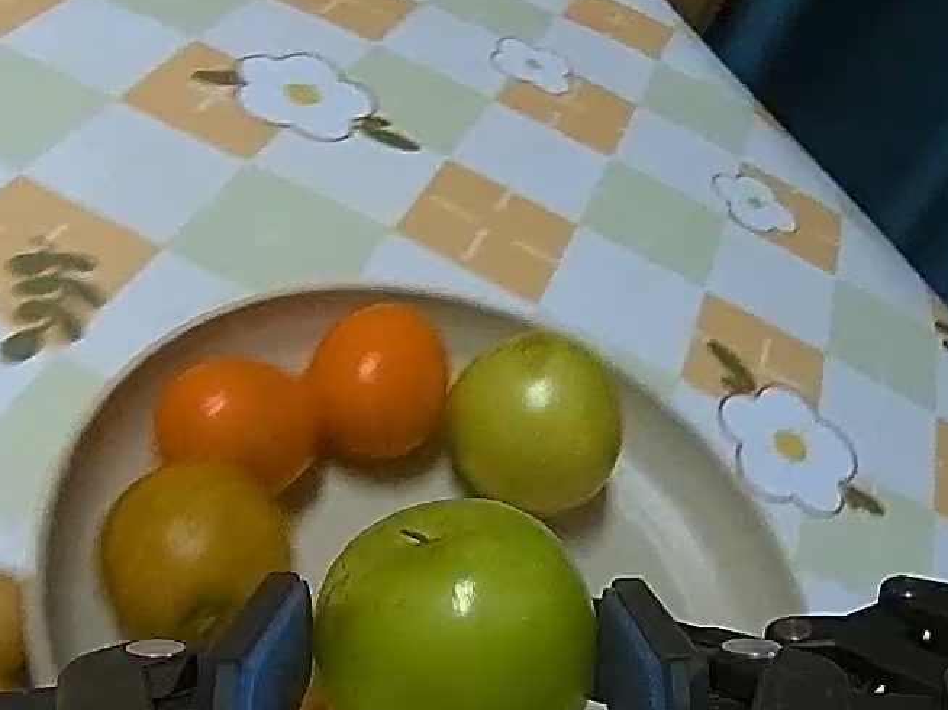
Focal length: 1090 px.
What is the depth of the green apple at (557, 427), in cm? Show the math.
True size ≈ 4.6 cm
Endpoints: (451, 392), (619, 448)
Size in pixels = sqrt((619 - 451)^2 + (448 - 392)^2) = 177 px
Distance from the camera = focal length * true size / size in pixels = 1090 * 4.6 / 177 = 28.3 cm
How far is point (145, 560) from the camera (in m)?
0.21
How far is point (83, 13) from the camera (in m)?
0.39
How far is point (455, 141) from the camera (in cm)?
41.5
